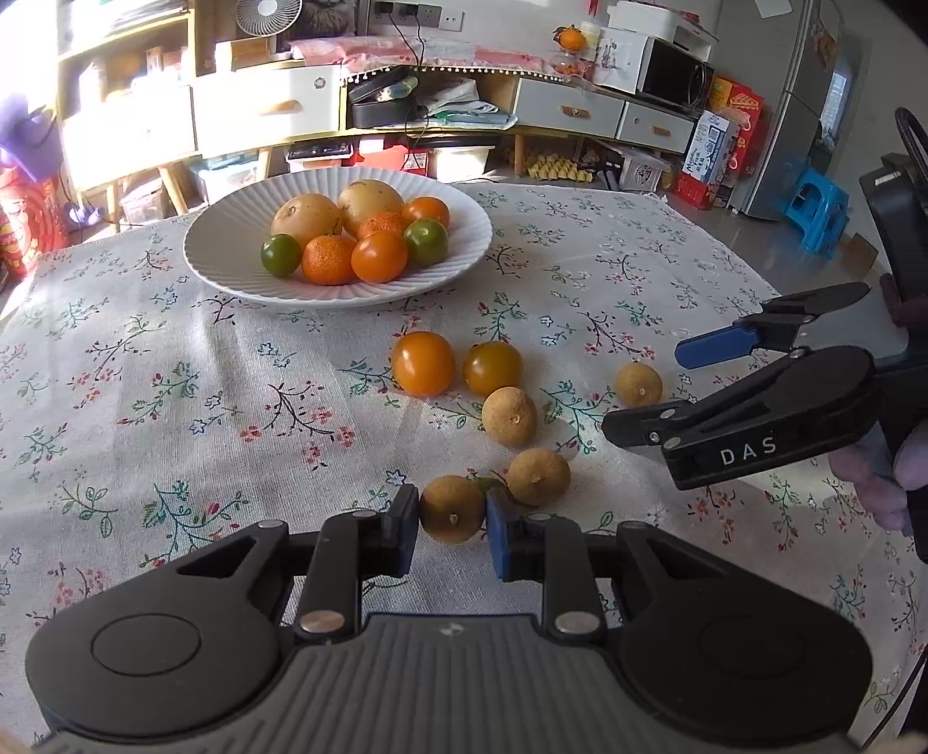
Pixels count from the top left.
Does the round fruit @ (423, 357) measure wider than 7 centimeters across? no
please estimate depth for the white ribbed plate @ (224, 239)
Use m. 0.246 meters
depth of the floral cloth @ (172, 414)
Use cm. 17.8 centimeters
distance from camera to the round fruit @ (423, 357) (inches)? 7.9 inches
